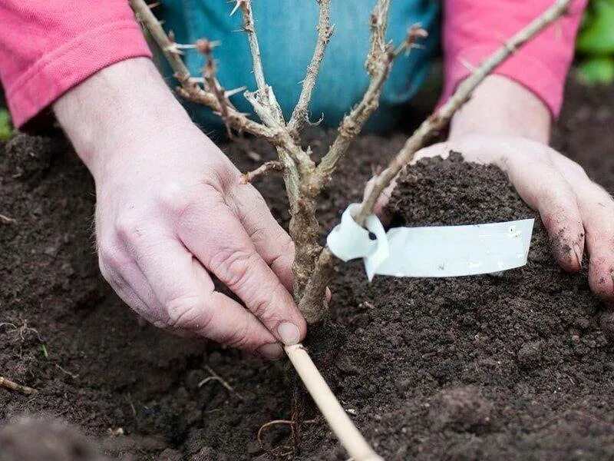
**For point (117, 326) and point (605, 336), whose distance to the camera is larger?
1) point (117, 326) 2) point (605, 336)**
1)

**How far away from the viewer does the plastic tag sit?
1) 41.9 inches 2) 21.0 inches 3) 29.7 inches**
2)

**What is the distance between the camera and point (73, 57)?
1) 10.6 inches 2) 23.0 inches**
2)

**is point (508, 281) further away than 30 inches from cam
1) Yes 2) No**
2)

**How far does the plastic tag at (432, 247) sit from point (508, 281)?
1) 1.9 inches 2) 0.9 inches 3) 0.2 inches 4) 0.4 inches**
1)

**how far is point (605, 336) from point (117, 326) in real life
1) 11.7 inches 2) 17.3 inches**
1)

